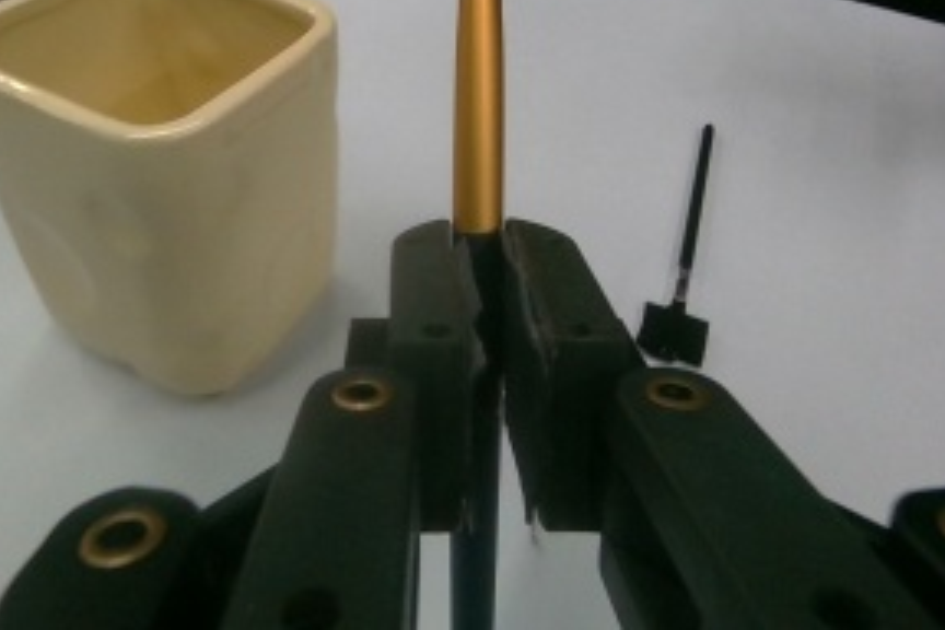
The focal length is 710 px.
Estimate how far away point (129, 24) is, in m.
0.224
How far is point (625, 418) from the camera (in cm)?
6.8
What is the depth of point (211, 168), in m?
0.166
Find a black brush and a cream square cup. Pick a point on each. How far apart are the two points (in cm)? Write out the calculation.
Black brush: pixel (674, 333), depth ≈ 26.4 cm
Cream square cup: pixel (142, 80), depth ≈ 23.6 cm
Difference across the image ≈ 20.7 cm
Depth difference = 26.4 − 23.6 = 2.8 cm
Straight-line distance = √(difference across the image² + depth difference²) = √(20.7² + 2.8²) = 20.9 cm
